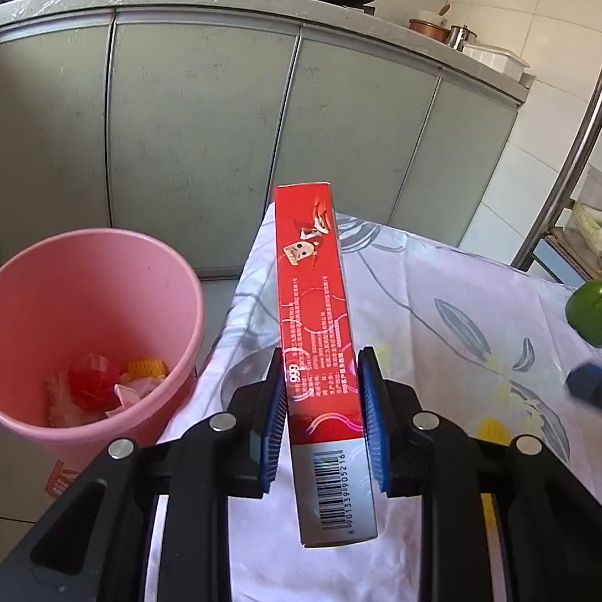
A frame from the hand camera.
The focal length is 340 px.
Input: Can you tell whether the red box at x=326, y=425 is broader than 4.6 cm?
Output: Nope.
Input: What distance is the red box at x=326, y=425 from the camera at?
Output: About 9.6 cm.
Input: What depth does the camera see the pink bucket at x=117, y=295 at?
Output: About 32.7 cm.
